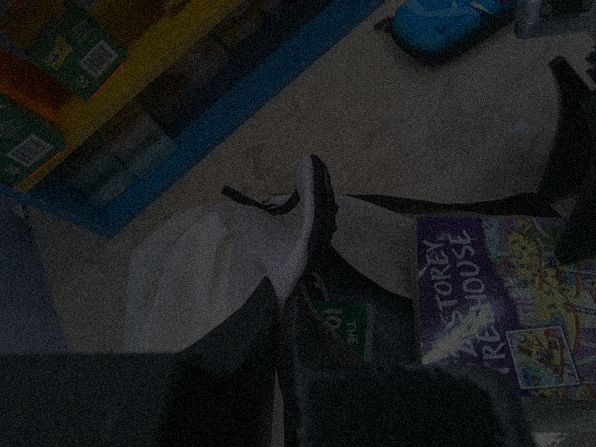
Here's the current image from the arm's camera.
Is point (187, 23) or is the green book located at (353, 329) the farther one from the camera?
point (187, 23)
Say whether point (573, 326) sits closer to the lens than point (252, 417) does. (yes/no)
no
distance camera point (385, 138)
0.417 meters
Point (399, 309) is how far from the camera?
0.330 meters
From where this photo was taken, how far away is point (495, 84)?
0.393 meters
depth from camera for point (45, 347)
0.471 meters
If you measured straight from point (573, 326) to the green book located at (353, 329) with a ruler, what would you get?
0.156 meters
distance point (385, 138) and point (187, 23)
0.249 meters
